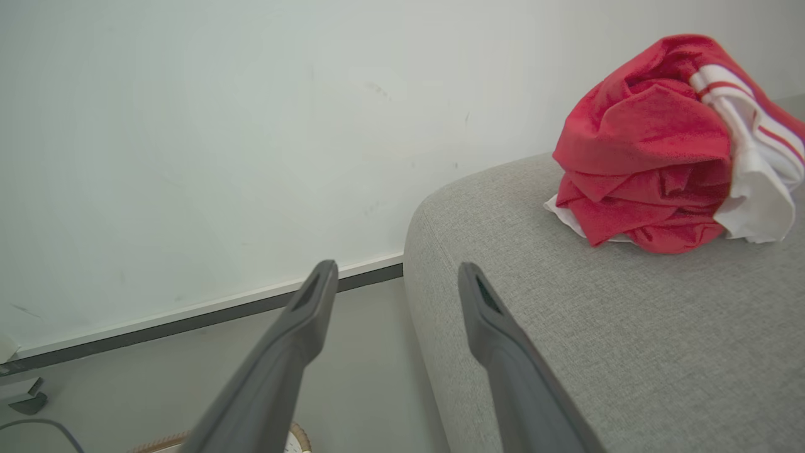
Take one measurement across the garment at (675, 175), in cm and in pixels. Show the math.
True span ≈ 12.8 cm
Edges: (667, 252), (690, 35)
Span in pixels = sqrt((690 - 667)^2 + (252 - 35)^2) = 218 px
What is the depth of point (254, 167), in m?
0.57
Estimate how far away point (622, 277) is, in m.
0.20
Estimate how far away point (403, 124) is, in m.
0.58
